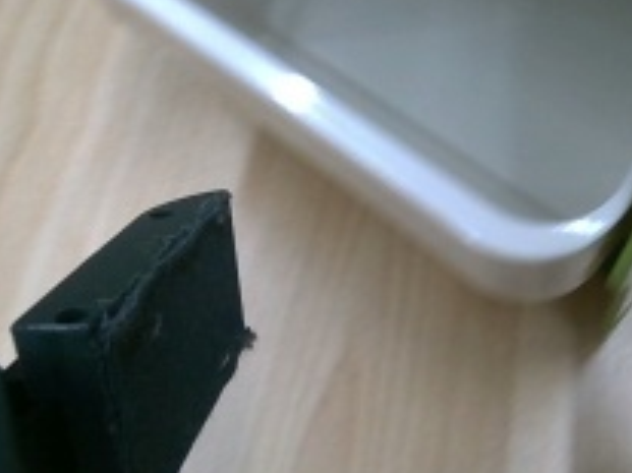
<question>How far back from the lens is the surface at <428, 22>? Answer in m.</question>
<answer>Looks like 0.197 metres.</answer>
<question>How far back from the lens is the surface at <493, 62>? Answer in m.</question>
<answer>Looks like 0.185 metres.</answer>
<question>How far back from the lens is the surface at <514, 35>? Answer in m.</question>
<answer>Looks like 0.187 metres.</answer>
